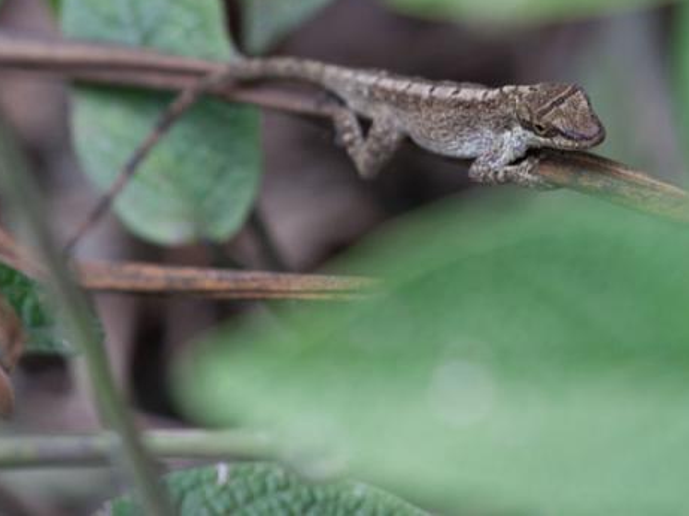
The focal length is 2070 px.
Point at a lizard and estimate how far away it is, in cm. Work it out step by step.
Location: (409, 115)
Edge pixels: (158, 120), (601, 124)
Size in the image = √((601 - 158)² + (124 - 120)²) = 443 px
True size ≈ 7.5 cm
Distance = focal length · true size / size in the image = 2070 · 7.5 / 443 = 35.0 cm
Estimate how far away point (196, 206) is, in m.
0.279
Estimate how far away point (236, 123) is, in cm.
28.1
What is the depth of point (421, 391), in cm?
14.7
